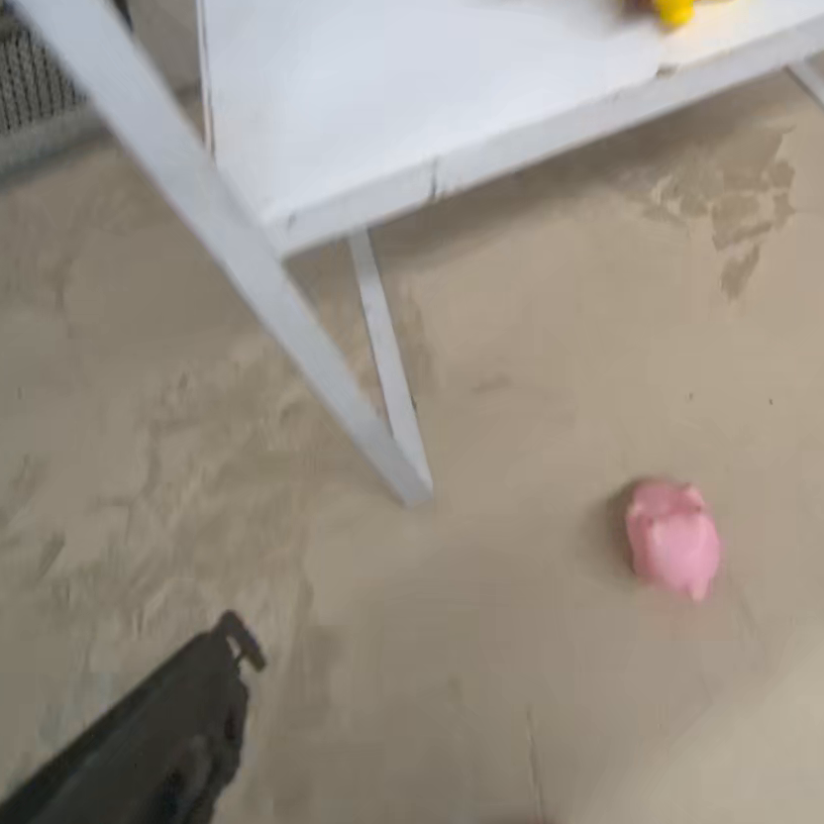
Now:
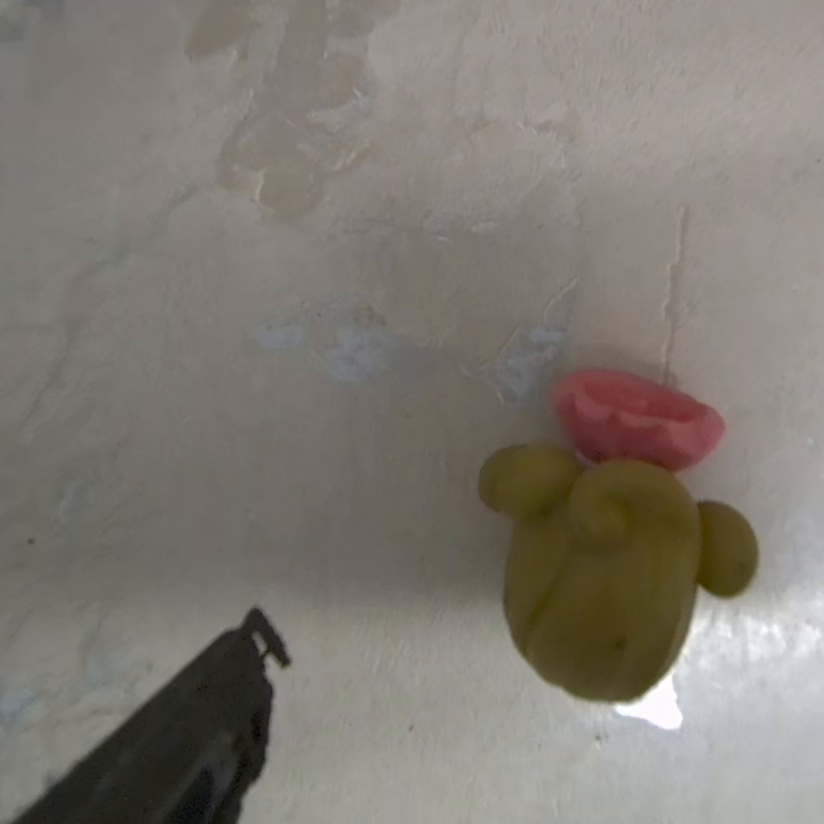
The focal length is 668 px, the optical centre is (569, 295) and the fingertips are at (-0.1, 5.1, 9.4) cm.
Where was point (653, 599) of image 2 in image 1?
out of view
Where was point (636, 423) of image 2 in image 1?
out of view
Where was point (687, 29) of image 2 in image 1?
[499, 596]
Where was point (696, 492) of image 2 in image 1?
out of view
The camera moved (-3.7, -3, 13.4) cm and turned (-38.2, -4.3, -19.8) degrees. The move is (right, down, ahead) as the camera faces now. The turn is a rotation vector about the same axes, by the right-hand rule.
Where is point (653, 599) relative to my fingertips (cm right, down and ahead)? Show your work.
Same point in image 1: out of view, so can't triangulate
Depth ≈ 11.0 cm
Right of the camera ≈ 1.4 cm
Down from the camera ≈ 4.7 cm
Offset = (right, down, depth) - fingertips = (1.4, 4.7, 11.0) - (-0.1, 5.1, 9.4) = (1.5, -0.4, 1.6) cm
Between the fingers? no
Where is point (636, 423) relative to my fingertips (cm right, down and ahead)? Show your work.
Same point in image 1: out of view, so can't triangulate
Depth ≈ 11.5 cm
Right of the camera = (x - centre x) * depth / focal length = (636 - 569) * 11.5 / 668 = 1.2 cm
Down from the camera = (y - centre y) * depth / focal length = (423 - 295) * 11.5 / 668 = 2.2 cm
Offset = (right, down, depth) - fingertips = (1.2, 2.2, 11.5) - (-0.1, 5.1, 9.4) = (1.3, -2.9, 2.1) cm
Between the fingers? no
